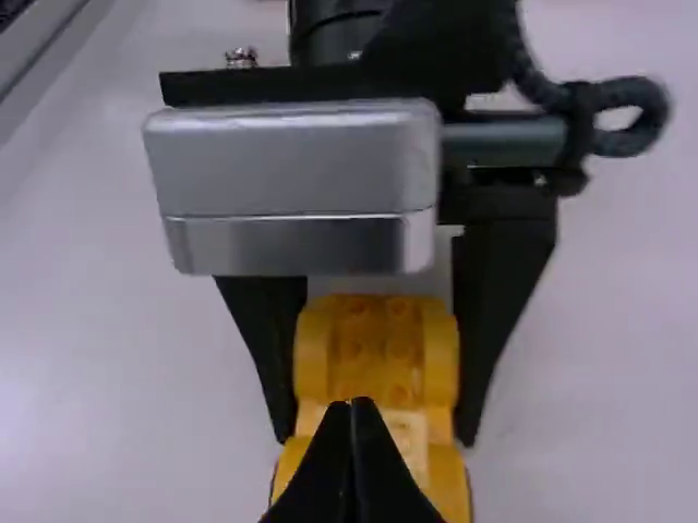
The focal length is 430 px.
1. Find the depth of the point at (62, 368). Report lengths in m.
0.182 m
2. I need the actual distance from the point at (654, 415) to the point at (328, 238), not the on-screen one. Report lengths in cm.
16.0 cm
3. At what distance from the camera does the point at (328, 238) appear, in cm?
6.0 cm
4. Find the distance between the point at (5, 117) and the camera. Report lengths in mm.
271 mm
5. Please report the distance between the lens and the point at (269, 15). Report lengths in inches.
13.2 in
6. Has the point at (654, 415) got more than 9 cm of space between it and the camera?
Yep
